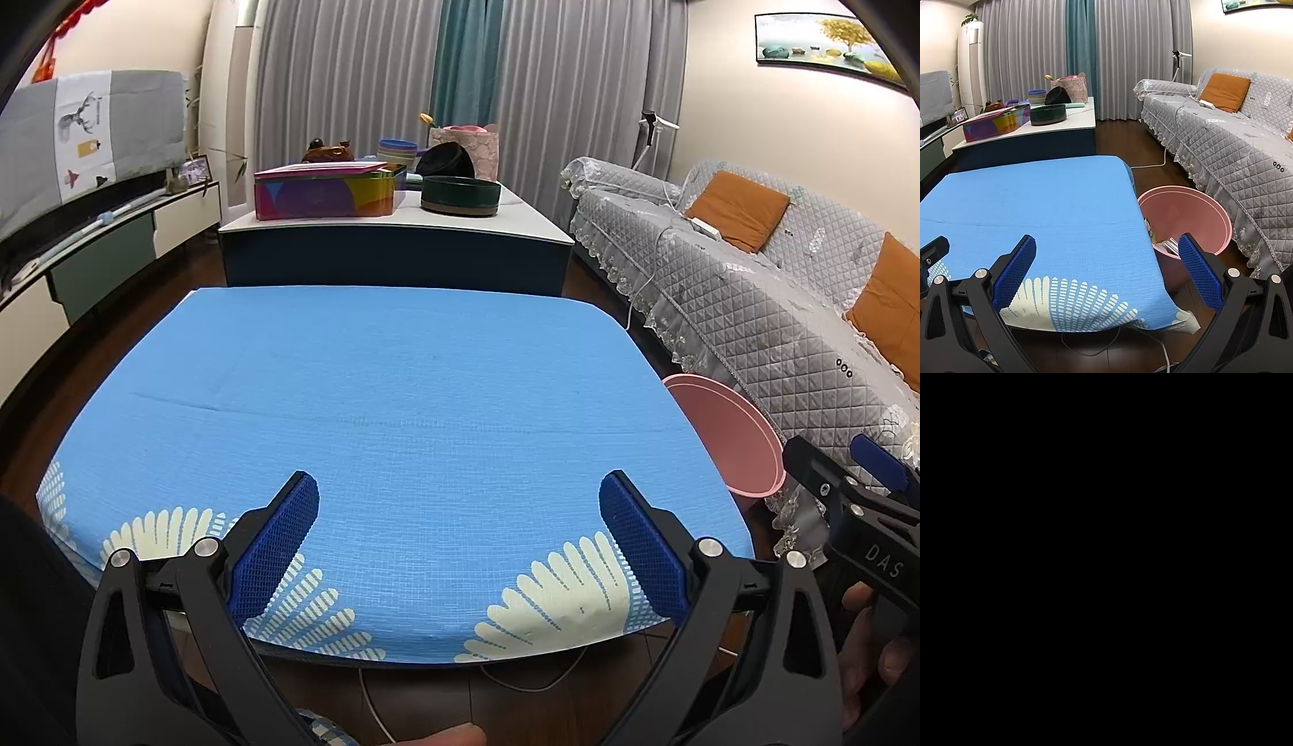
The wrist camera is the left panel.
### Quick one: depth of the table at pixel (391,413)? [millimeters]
317 millimeters

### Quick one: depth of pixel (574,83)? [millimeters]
1639 millimeters

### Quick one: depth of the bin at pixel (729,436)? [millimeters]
472 millimeters

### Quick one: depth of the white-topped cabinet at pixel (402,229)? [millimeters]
490 millimeters

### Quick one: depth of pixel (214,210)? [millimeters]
1404 millimeters

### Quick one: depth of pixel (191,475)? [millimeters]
223 millimeters

